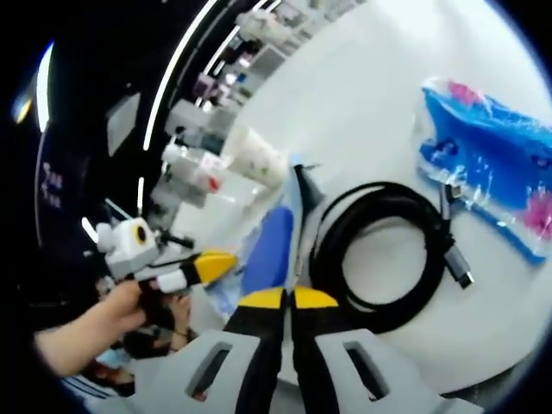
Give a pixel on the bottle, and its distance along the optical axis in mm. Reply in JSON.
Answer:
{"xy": [186, 164], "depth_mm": 252}

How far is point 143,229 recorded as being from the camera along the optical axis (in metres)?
0.189

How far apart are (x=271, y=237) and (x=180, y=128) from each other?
157.18 inches

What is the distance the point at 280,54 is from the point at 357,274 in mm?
2107

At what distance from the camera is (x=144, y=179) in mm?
4148

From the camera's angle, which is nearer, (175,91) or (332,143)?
(332,143)

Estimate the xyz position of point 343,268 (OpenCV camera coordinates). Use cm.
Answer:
(4.6, 4.9, 13.5)

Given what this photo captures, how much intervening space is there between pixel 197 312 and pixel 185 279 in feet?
0.927

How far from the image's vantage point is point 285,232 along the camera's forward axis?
13.4 centimetres

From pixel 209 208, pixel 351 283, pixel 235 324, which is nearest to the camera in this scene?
pixel 235 324

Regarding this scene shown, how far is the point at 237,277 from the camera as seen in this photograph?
0.197 meters

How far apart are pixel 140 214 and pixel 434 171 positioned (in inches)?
241.16

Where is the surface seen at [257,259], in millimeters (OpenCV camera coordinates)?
(-25, 46, 156)

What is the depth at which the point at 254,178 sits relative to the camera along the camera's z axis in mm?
252

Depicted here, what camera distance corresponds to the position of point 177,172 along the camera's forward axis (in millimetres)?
264

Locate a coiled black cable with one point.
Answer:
[379,259]

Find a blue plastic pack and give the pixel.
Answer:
(500, 168)

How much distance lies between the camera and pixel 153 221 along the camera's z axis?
436.8 centimetres

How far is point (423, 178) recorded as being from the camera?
0.107 m

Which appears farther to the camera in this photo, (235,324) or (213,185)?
(213,185)

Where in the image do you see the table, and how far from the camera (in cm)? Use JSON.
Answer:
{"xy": [379, 112], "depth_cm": 16.2}
